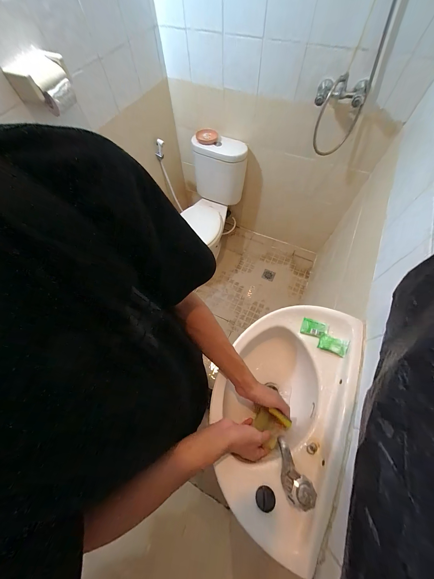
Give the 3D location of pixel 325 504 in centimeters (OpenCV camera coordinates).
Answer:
(20.7, 40.9, 40.5)

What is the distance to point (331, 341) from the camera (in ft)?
1.809

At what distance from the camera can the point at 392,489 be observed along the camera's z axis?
0.223 m

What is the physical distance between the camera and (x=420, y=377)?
247 millimetres

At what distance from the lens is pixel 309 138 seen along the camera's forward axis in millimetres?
1163

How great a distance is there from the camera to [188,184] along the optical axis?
1750 millimetres

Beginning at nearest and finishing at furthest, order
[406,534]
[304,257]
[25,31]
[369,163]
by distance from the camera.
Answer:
[406,534]
[25,31]
[369,163]
[304,257]

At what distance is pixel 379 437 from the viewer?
0.851 ft

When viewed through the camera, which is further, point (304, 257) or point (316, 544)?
point (304, 257)

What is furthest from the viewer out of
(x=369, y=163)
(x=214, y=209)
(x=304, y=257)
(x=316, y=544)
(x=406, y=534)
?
(x=304, y=257)

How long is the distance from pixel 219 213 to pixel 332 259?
1077 mm

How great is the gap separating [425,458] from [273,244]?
6.048ft

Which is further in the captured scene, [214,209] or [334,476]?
[214,209]

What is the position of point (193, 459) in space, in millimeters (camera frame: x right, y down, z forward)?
(-44, 317, 396)

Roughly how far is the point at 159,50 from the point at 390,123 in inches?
50.83

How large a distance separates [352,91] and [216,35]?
0.727m

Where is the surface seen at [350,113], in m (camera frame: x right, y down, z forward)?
(0.680, -0.894, 1.078)

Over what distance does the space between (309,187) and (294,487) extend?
5.434 ft

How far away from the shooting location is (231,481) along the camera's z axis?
1.485 ft

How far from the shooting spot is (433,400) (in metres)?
0.229

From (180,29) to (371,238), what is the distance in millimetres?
1719

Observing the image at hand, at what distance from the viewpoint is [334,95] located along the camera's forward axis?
36.77 inches
